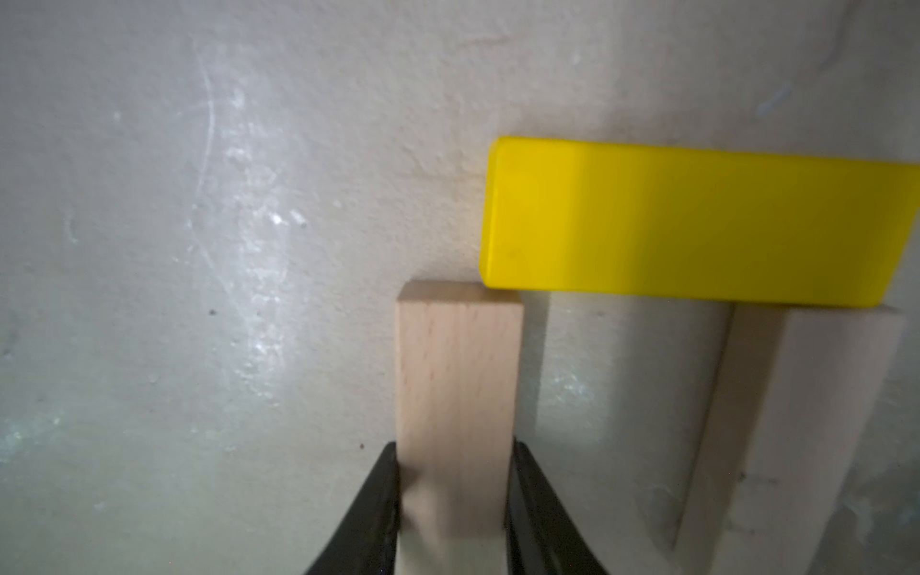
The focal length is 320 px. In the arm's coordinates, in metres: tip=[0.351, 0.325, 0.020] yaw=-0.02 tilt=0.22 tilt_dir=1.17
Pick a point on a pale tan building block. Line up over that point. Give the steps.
Pale tan building block: at (458, 369)
Going straight down, the gripper lands at: (457, 468)
Offset right in the image ≈ -0.001 m
Offset up in the image ≈ 0.036 m
Image right, in the arm's axes = (cos(yaw), sin(yaw)) = (cos(-0.02), sin(-0.02)) = (1.000, -0.020)
Image up, in the arm's axes = (-sin(yaw), cos(yaw)) = (0.020, 1.000)
Move = offset right × image right + offset up × image up = -0.001 × (1.000, -0.020) + 0.036 × (0.020, 1.000) = (0.000, 0.036) m
Goal = tip + move = (0.351, 0.325) + (0.000, 0.036) = (0.351, 0.361) m
Length of the move = √(0.000² + 0.036²) = 0.036 m
Lined up before moving (within 0.02 m)? 0.036 ≥ 0.02, so no
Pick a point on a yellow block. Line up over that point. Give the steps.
Yellow block: at (697, 224)
Going straight down, the gripper lands at: (457, 468)
Offset right in the image ≈ 0.051 m
Offset up in the image ≈ 0.068 m
Image right, in the arm's axes = (cos(yaw), sin(yaw)) = (cos(-0.02), sin(-0.02)) = (1.000, -0.020)
Image up, in the arm's axes = (-sin(yaw), cos(yaw)) = (0.020, 1.000)
Move = offset right × image right + offset up × image up = 0.051 × (1.000, -0.020) + 0.068 × (0.020, 1.000) = (0.052, 0.067) m
Goal = tip + move = (0.351, 0.325) + (0.052, 0.067) = (0.403, 0.392) m
Length of the move = √(0.052² + 0.067²) = 0.085 m
Lined up before moving (within 0.02 m)? 0.085 ≥ 0.02, so no
